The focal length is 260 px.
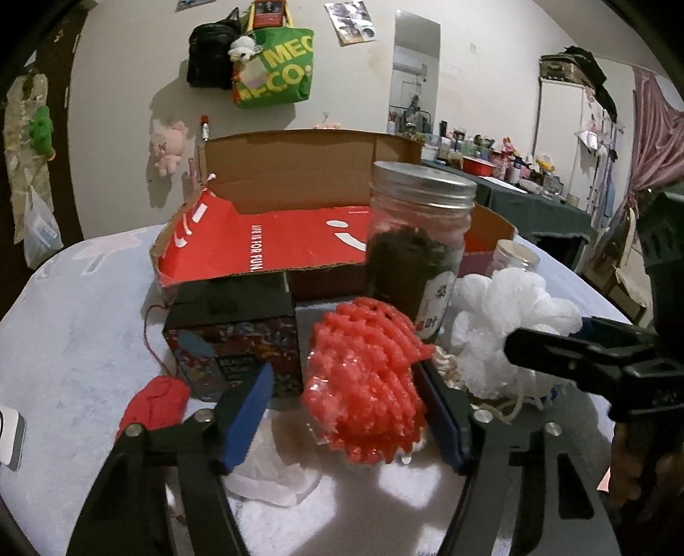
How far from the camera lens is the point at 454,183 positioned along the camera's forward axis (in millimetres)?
104

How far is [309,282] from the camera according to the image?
8.10 inches

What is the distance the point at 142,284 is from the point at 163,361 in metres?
0.13

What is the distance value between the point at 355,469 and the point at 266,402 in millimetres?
62

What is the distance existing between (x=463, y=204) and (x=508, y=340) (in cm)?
6.9

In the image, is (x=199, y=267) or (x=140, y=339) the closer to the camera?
(x=140, y=339)

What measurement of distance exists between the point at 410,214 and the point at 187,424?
0.403 ft

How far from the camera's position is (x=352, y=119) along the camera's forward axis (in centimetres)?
108.5

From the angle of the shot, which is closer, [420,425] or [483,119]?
[420,425]

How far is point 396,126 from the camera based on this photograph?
3.835ft

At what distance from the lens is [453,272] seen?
0.14m

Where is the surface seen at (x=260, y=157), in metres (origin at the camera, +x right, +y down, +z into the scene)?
(-0.129, -0.219, 0.356)

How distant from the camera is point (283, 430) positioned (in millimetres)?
118

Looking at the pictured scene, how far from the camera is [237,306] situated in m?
0.12

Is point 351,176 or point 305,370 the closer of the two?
point 305,370

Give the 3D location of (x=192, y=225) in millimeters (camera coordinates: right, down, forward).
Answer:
(-181, -86, 272)

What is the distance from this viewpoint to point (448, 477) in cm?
10.9

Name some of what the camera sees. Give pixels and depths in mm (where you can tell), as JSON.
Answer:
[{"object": "white mesh pouf", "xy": [508, 329]}, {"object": "red mesh sponge", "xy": [363, 381]}, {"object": "patterned box", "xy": [233, 342], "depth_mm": 117}, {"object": "counter", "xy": [77, 342]}, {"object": "tall jar", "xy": [420, 240], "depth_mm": 119}, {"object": "open cardboard box", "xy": [308, 240], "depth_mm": 321}]
